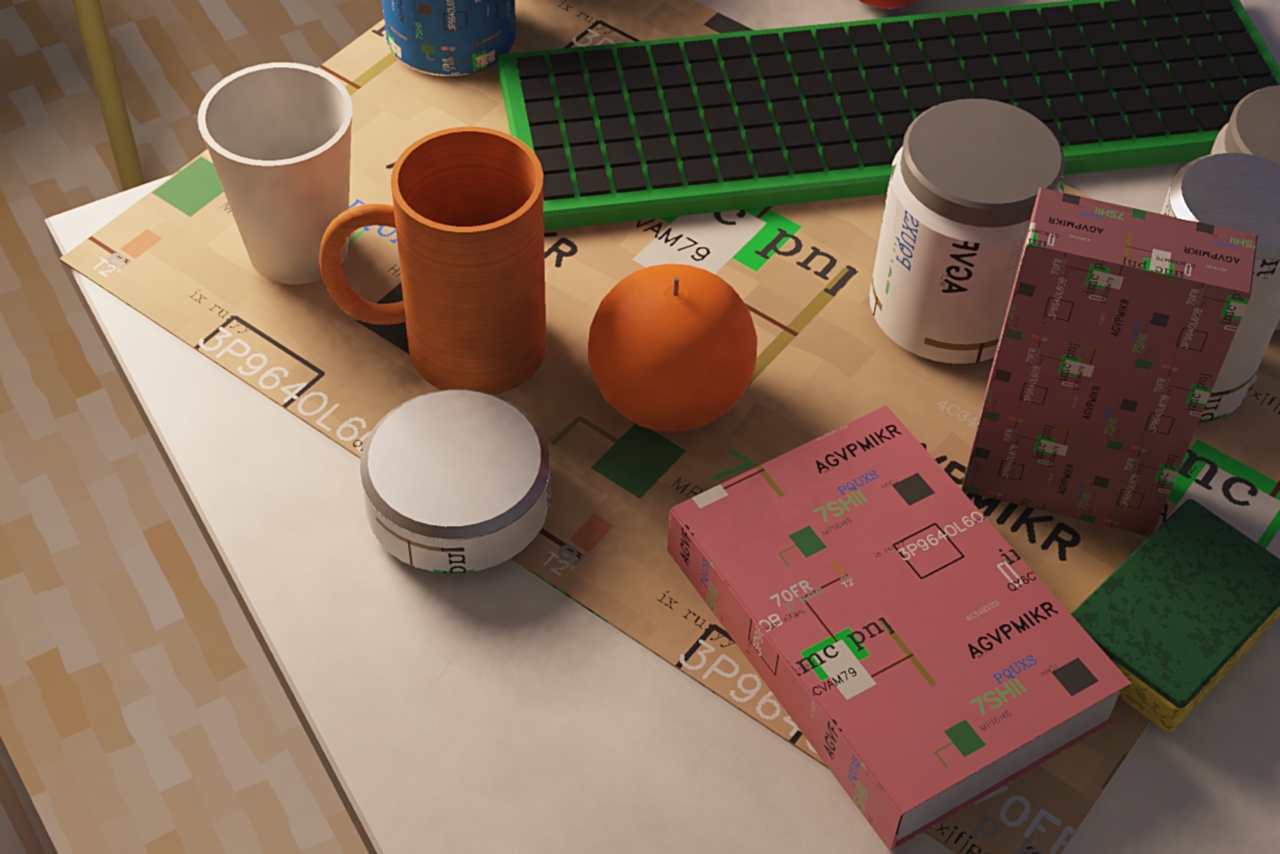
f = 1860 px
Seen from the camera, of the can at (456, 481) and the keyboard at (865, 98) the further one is the keyboard.
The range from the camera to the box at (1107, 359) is 77.6 cm.
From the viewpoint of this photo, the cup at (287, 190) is 87.9 cm away.
